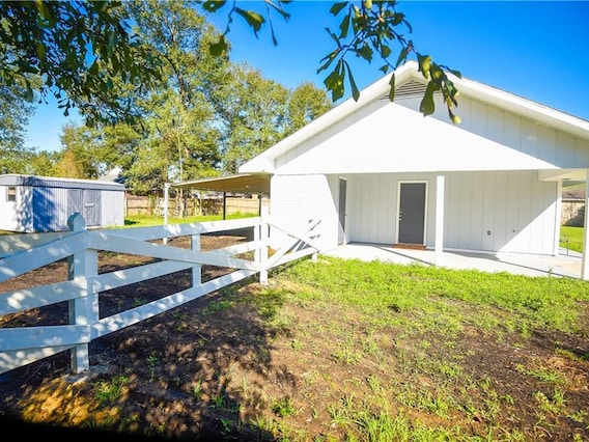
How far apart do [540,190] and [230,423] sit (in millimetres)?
11345

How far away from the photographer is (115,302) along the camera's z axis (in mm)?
4870

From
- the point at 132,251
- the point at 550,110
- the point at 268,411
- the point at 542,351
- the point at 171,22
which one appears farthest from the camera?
the point at 171,22

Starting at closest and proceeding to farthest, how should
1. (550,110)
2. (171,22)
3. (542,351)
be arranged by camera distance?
(542,351)
(550,110)
(171,22)

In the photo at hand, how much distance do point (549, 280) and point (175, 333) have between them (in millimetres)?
7370

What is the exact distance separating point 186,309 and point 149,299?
0.84 meters

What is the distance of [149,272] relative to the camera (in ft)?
11.2

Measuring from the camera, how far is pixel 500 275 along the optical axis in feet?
24.7

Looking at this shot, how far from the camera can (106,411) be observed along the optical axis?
2.31m

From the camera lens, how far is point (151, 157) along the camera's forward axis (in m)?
23.5

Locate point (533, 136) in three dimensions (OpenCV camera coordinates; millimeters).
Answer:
(5218, -1851, 7552)

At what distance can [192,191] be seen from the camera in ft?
94.7

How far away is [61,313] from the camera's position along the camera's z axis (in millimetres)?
4259

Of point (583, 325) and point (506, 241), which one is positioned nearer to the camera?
point (583, 325)

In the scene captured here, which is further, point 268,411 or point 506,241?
point 506,241

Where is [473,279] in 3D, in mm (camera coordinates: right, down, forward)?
(3704, 1217, 7118)

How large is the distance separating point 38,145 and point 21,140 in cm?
142

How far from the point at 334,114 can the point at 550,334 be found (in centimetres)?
668

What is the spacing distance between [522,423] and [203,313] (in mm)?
3508

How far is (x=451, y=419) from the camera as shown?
253 cm

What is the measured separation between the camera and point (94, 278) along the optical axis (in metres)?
2.72

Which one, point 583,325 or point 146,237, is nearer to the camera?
point 146,237

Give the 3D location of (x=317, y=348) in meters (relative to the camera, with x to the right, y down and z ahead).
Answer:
(0.25, 1.37, 3.63)
